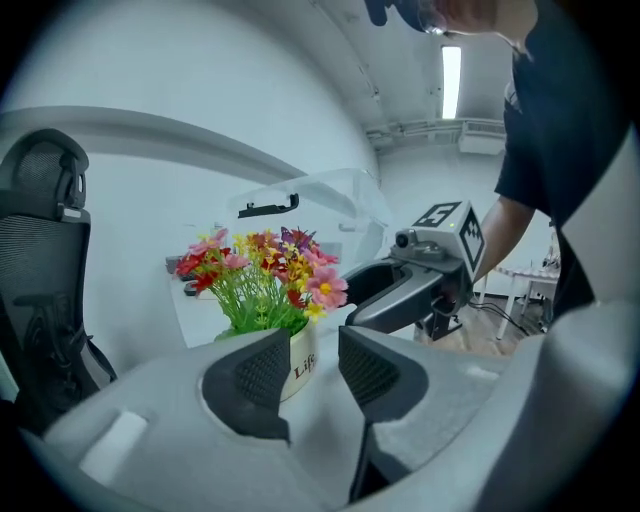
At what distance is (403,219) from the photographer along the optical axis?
294.4cm

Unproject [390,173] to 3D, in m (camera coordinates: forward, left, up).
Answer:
(3.001, -1.685, 1.784)

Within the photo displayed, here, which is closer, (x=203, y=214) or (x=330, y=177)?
(x=330, y=177)

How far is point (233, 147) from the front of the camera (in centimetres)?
74.3

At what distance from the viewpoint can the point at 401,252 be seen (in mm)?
189

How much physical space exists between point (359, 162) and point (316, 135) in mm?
1208

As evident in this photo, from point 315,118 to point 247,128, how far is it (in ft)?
2.851

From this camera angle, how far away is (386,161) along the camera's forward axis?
300.5 cm

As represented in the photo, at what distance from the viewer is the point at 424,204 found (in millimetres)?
2663

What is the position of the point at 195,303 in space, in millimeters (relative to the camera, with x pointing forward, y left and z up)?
(346, 338, -145)

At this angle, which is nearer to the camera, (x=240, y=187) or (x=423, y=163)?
(x=240, y=187)

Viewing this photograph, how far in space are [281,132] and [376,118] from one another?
225.5 centimetres

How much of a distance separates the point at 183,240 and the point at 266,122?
3.021 feet

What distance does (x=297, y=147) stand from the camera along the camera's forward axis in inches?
42.89

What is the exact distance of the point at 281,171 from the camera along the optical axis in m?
1.153

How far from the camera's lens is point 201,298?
37.5cm

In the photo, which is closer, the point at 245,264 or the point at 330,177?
the point at 245,264
